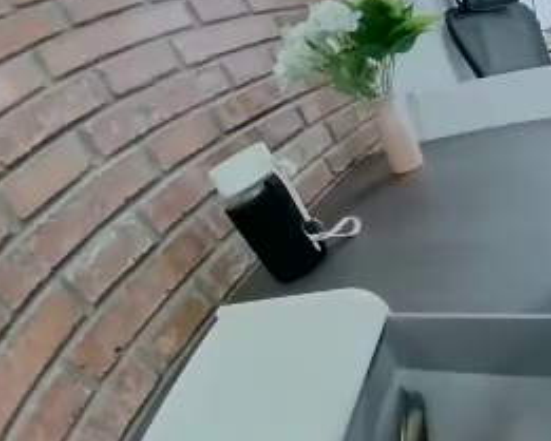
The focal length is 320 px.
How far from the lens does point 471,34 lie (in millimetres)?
692

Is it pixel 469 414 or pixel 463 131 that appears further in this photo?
pixel 463 131

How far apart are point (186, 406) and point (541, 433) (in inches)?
8.29

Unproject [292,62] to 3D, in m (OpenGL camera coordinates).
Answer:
(0.011, 0.219, -0.466)

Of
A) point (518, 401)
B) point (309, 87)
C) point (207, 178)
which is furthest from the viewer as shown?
point (309, 87)

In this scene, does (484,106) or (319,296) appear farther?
(484,106)

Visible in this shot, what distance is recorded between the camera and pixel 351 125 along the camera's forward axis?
75.4 cm

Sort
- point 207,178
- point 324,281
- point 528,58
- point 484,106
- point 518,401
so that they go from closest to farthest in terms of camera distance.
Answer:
1. point 518,401
2. point 324,281
3. point 207,178
4. point 484,106
5. point 528,58

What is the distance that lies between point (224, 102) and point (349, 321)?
0.47 m

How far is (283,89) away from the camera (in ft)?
2.07

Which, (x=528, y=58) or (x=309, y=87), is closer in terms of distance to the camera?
(x=309, y=87)

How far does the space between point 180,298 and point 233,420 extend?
30.5cm

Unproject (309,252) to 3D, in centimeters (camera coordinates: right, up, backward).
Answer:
(3.9, -3.7, -39.1)

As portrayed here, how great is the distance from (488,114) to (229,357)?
0.64 m

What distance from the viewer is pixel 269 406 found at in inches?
5.79

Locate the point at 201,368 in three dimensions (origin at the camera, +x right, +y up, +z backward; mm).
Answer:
(-54, -92, -210)

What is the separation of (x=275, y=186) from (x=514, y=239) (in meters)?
0.25

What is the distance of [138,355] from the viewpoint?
0.39 metres

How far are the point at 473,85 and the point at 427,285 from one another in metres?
0.51

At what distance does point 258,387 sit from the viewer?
0.16m

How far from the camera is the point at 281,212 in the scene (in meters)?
0.37

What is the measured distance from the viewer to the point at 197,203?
48.7 cm

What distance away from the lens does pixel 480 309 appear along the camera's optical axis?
0.650ft
